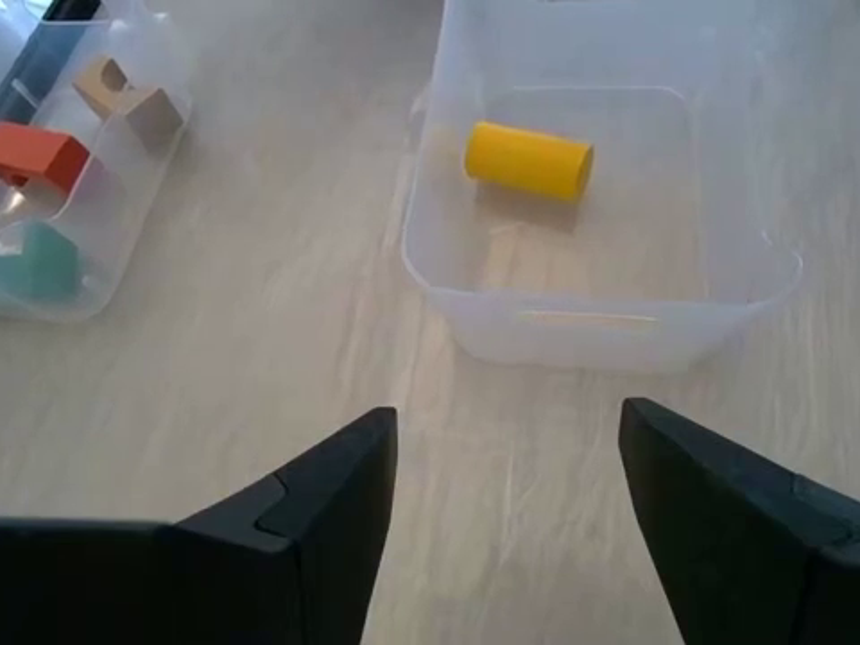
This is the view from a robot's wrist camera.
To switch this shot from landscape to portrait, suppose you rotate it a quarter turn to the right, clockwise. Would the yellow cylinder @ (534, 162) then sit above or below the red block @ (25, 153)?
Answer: below
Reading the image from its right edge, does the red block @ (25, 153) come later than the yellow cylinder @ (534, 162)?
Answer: yes
